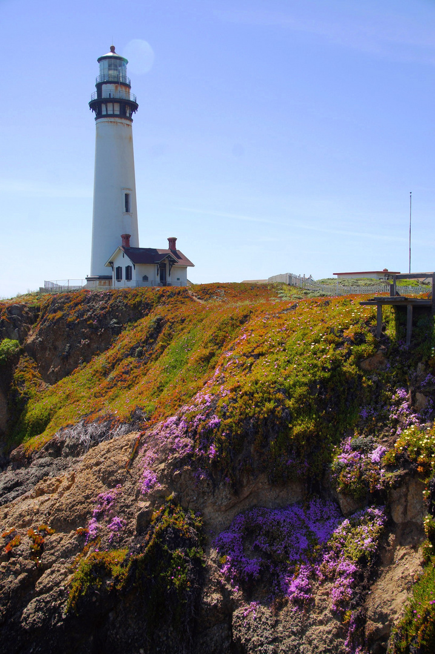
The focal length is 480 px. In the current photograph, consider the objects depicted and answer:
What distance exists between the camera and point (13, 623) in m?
14.3

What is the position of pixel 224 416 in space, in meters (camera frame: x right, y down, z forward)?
(0.24, 3.03, 16.39)

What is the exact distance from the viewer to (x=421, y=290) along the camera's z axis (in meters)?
24.7

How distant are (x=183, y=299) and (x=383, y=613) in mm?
22728

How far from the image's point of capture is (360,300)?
18609 mm

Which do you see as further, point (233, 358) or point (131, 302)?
point (131, 302)

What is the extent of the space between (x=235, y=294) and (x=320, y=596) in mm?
21434

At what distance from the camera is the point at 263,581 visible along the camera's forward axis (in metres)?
13.1

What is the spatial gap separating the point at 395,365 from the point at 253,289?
59.4 feet

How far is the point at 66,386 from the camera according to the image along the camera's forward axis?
29203 mm

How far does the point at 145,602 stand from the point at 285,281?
2436cm

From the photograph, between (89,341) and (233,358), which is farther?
(89,341)

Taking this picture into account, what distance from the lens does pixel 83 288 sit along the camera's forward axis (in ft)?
129

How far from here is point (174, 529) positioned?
1462 centimetres

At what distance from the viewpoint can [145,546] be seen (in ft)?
47.9

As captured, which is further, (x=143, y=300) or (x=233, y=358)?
(x=143, y=300)

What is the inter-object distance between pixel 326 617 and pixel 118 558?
642 cm

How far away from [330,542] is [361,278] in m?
29.4

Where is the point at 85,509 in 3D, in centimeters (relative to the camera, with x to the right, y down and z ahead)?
(-458, 631, 1670)

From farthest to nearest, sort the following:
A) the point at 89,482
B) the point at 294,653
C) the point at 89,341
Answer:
1. the point at 89,341
2. the point at 89,482
3. the point at 294,653

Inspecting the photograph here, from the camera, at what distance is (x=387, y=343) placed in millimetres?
15867

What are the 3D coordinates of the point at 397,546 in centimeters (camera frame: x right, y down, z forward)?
(436, 533, 1173)

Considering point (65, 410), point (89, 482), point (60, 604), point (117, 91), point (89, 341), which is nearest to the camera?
point (60, 604)
